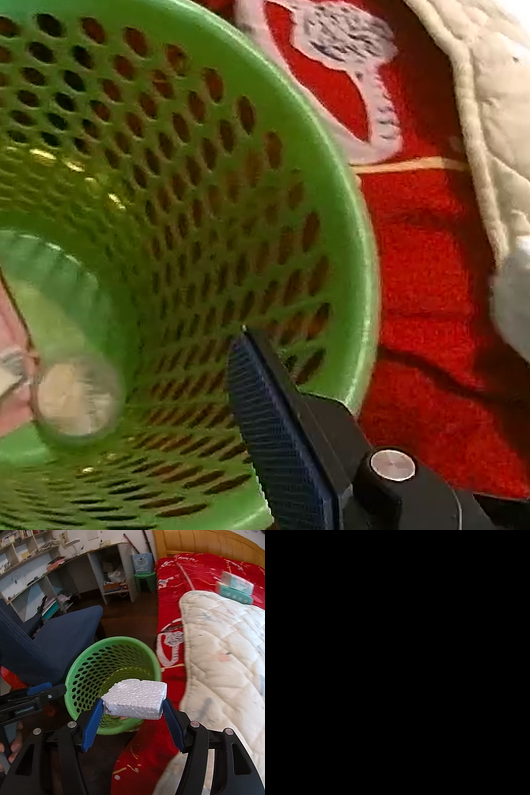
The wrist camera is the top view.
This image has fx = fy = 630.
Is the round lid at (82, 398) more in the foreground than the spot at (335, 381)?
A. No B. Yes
A
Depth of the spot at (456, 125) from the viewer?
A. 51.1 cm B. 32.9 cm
B
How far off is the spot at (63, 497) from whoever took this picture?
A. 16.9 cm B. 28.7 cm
B
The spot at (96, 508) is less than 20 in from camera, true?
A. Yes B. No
A
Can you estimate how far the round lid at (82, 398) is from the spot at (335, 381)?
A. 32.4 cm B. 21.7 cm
B
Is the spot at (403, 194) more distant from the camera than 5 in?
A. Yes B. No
A
